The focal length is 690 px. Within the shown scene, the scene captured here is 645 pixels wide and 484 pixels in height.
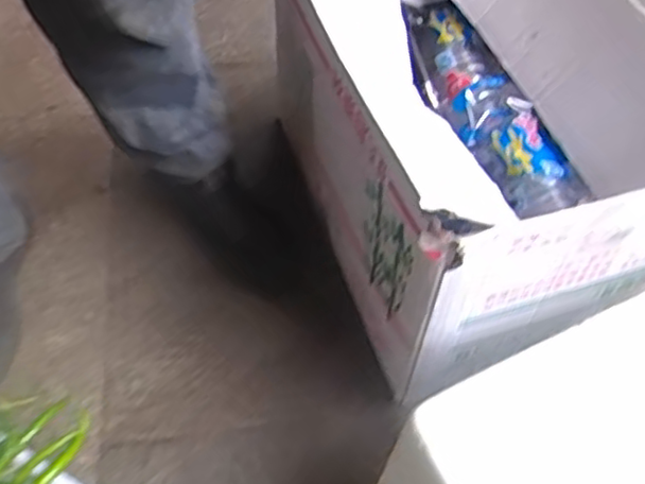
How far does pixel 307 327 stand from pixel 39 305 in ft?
1.082

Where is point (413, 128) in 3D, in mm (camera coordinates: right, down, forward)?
(97, -121, 732)

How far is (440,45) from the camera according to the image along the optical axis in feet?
2.875

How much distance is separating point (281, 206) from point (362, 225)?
0.313 meters

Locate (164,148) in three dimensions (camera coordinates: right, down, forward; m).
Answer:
(-0.169, -0.101, 0.741)

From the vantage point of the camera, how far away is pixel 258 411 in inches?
31.66

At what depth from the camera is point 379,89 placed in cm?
75.1

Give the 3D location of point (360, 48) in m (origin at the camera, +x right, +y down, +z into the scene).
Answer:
(0.042, -0.217, 0.764)

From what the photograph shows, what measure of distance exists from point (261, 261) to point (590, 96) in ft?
1.499

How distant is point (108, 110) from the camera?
66.9cm

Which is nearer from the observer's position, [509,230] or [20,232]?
[509,230]

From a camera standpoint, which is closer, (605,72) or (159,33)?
(159,33)

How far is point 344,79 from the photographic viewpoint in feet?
2.071

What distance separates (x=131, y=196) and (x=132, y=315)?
0.177 metres

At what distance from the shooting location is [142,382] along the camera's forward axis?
0.818 metres

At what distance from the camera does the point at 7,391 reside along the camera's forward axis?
792 mm

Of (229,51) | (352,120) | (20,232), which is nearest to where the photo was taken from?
(352,120)

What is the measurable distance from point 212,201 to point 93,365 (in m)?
0.252

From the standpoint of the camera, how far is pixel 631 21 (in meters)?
0.691

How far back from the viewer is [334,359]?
87.0 centimetres

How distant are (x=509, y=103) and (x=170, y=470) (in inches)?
22.10

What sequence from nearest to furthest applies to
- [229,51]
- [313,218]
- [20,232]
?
[20,232] → [313,218] → [229,51]
